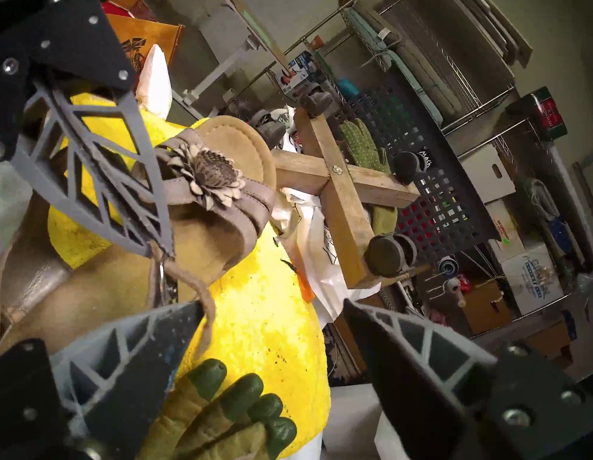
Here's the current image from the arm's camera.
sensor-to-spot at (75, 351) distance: 6.4 cm
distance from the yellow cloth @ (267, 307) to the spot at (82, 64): 24.4 cm
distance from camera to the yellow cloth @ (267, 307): 28.0 cm
